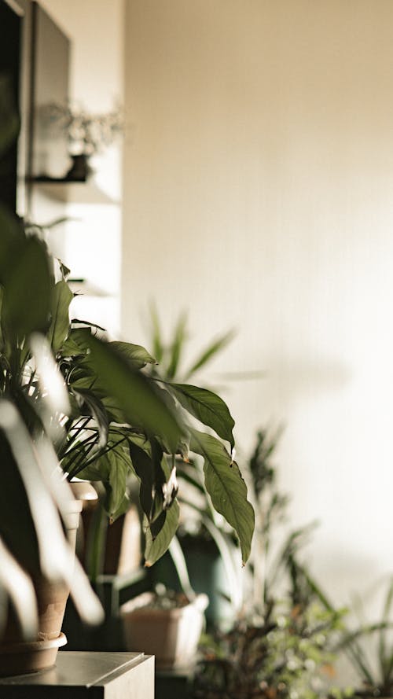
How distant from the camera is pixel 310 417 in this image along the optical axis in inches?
161

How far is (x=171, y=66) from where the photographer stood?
433cm

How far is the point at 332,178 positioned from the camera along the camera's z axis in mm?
4207

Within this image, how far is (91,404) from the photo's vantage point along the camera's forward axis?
3.15 ft

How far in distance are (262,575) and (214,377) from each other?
95 cm

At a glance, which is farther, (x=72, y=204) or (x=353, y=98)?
(x=353, y=98)

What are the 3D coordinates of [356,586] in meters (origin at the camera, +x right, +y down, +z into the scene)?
(0.74, 1.10, 4.01)

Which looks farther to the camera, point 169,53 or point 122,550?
point 169,53

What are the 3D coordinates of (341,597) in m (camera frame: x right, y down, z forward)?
(0.67, 1.15, 4.02)

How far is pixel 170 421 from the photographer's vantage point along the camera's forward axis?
34 centimetres

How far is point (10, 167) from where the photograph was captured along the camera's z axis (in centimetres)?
254

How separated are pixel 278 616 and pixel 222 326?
1.46 m

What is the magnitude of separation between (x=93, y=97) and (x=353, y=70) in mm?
1330

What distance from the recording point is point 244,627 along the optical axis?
3.21 m

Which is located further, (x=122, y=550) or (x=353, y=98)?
(x=353, y=98)

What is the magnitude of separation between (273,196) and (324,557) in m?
1.74

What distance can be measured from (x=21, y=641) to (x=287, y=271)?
129 inches

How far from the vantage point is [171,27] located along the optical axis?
171 inches

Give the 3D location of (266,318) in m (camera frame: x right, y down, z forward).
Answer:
(0.34, -0.15, 4.20)

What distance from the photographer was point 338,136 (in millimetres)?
4215

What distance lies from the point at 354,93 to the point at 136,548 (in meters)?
2.46
